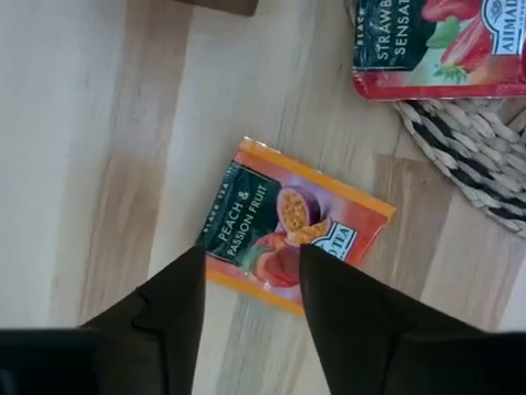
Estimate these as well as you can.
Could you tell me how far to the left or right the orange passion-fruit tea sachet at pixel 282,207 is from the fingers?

right: 1.6 cm

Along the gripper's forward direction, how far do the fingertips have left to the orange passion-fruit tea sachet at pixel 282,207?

5.1 cm

